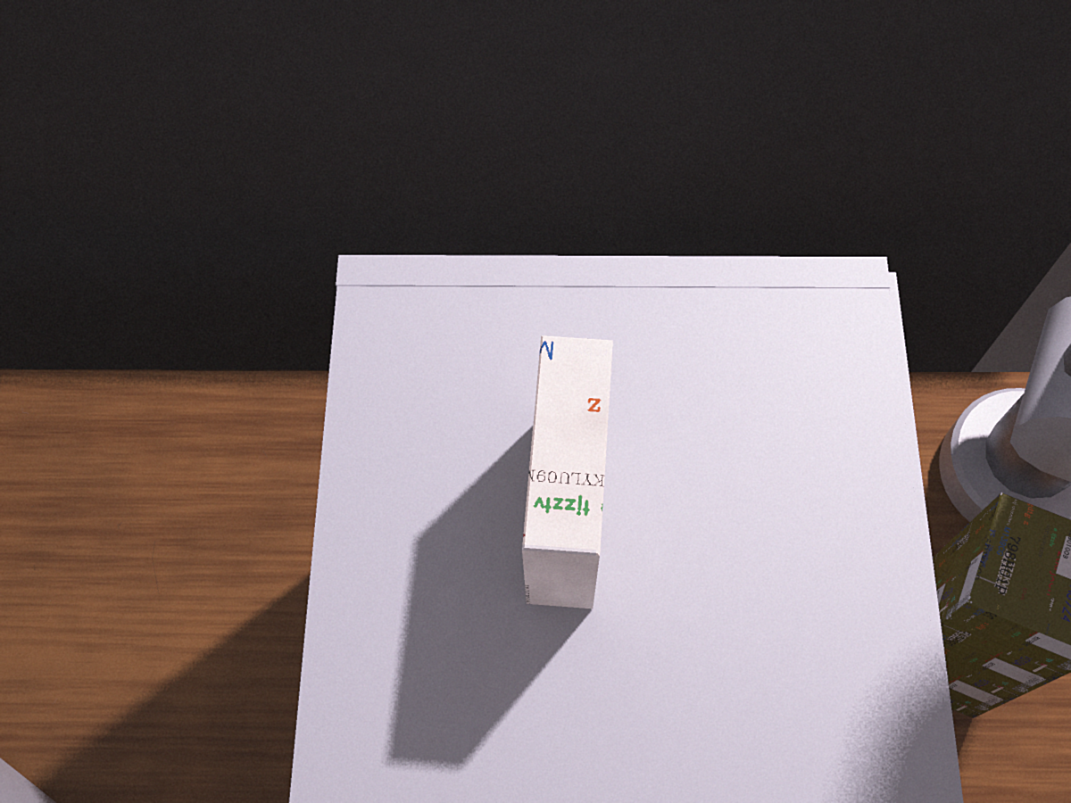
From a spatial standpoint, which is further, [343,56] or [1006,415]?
[1006,415]

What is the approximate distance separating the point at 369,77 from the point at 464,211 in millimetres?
166

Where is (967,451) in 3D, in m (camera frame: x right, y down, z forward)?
(0.302, 0.035, 0.816)

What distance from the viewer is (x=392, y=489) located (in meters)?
0.494

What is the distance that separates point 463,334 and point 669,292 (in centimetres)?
9.5

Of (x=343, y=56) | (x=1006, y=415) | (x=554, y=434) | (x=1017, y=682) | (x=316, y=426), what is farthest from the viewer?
(x=316, y=426)

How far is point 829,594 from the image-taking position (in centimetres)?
47.4

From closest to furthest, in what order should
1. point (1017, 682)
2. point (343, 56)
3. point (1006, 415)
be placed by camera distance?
point (1017, 682)
point (343, 56)
point (1006, 415)

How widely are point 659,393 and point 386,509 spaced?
0.128 metres

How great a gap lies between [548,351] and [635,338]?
0.319ft

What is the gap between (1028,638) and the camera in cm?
61.3

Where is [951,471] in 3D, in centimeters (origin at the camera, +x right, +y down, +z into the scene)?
(29.2, 4.9, 82.0)

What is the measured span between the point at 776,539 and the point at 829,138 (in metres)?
0.420

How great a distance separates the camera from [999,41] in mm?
720

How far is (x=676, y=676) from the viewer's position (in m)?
0.461

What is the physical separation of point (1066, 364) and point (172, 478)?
605mm

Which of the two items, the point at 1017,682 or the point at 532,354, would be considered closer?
the point at 532,354

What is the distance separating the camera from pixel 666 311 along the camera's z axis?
0.527 m

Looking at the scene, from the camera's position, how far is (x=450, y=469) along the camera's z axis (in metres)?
0.498

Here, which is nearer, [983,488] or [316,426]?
[983,488]

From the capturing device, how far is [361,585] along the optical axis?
0.478 meters

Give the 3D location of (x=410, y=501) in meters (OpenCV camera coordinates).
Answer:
(-0.053, 0.042, 0.492)

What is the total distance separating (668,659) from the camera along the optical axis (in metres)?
0.464
